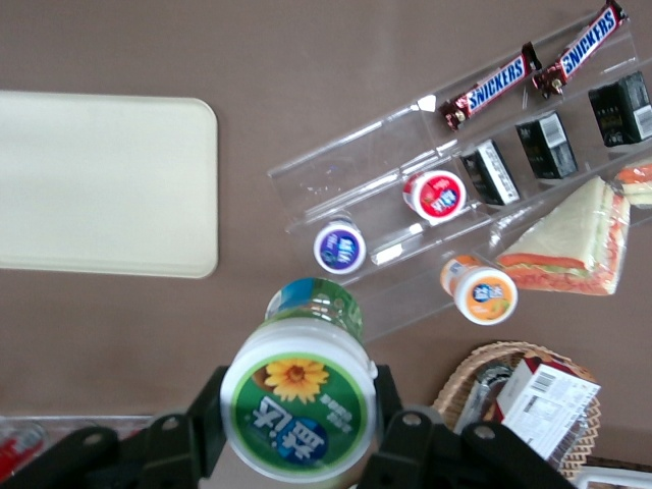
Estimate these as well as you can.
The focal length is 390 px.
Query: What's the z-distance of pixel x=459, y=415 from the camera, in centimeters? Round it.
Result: 58 cm
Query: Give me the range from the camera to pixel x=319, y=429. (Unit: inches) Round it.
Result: 5 in
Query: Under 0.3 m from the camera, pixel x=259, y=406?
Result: yes
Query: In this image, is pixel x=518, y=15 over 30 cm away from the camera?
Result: yes
